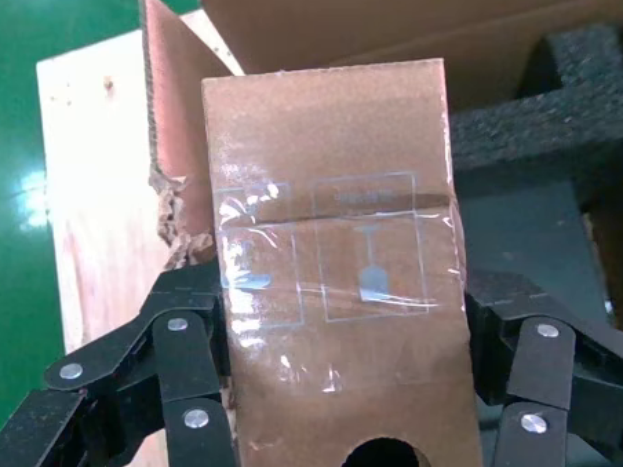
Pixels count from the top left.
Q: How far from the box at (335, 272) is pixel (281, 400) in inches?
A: 1.2
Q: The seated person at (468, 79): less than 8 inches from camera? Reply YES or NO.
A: No seated person in this image
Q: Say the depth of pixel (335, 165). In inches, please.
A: 5.4
